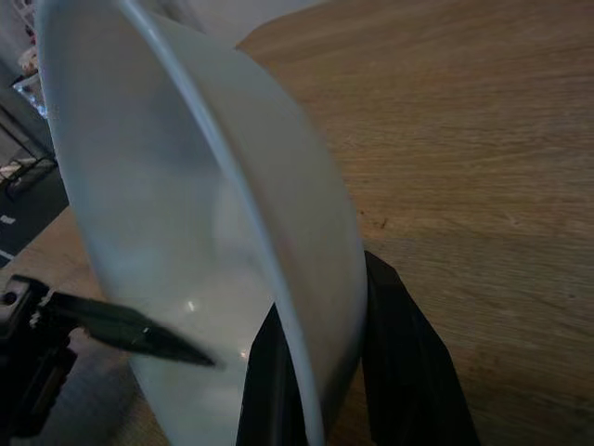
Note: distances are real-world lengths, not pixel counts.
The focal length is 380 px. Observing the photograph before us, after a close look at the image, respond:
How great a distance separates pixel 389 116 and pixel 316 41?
241 millimetres

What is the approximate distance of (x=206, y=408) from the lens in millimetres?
148

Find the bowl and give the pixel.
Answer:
(187, 205)

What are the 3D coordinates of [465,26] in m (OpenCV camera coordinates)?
(0.152, -0.173, 0.338)

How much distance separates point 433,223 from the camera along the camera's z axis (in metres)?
0.21

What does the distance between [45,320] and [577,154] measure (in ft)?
0.93

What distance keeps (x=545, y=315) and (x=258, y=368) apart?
0.14m

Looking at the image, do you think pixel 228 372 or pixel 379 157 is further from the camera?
pixel 379 157

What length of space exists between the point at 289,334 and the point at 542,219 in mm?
169

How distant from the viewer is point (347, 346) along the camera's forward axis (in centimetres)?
6.9

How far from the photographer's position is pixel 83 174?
15.6 cm

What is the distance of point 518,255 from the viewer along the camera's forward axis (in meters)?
0.17

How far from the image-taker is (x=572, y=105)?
0.709 ft

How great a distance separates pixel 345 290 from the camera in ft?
0.23

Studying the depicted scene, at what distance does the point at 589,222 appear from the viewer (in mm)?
166

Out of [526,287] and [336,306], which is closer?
[336,306]

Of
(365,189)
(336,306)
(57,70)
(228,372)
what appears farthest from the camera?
(365,189)

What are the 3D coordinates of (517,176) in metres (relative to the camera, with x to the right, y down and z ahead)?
(0.118, -0.023, 0.200)
